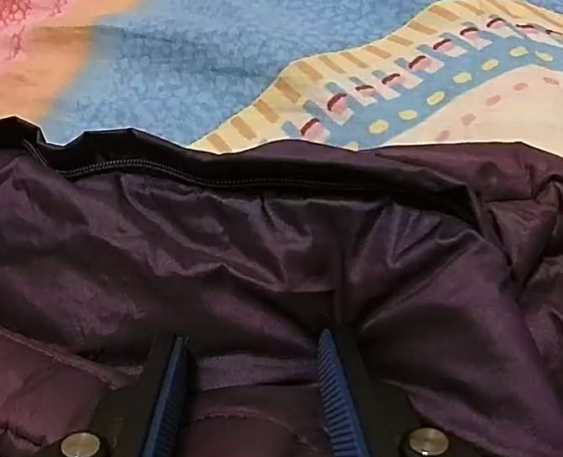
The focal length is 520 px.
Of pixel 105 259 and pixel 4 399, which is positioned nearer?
pixel 4 399

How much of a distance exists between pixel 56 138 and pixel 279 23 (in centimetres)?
9.8

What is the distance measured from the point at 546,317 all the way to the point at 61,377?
0.10 meters

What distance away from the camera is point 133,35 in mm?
205

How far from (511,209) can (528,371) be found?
37 millimetres

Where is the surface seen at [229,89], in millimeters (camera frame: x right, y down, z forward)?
(-18, -49, 180)

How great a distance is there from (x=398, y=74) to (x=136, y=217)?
0.10 meters

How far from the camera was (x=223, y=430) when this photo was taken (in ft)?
0.32

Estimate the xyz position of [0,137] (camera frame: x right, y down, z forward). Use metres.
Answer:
(-0.083, -0.027, 0.137)

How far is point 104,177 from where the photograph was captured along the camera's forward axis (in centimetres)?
12.8

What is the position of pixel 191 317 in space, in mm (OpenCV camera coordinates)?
(-20, 20, 114)

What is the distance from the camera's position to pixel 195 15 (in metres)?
0.21

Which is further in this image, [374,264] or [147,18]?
[147,18]

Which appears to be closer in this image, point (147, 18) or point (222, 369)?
point (222, 369)

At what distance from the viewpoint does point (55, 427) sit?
9.3 centimetres

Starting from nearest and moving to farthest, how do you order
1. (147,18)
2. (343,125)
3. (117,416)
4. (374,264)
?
(117,416) < (374,264) < (343,125) < (147,18)

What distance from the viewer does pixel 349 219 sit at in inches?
4.44

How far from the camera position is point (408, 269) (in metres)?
0.10

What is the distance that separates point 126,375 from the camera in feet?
0.37

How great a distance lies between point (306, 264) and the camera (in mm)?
114

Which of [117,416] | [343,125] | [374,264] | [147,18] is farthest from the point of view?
[147,18]

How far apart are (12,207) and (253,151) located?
6.8 cm

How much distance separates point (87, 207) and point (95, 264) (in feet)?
0.05
